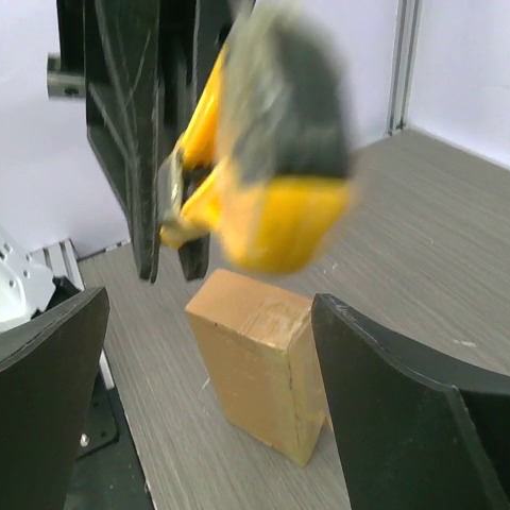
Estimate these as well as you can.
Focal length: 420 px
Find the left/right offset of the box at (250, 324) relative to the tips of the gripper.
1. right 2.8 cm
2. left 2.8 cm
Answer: 1
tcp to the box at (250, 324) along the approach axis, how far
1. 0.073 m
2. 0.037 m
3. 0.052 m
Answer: 1
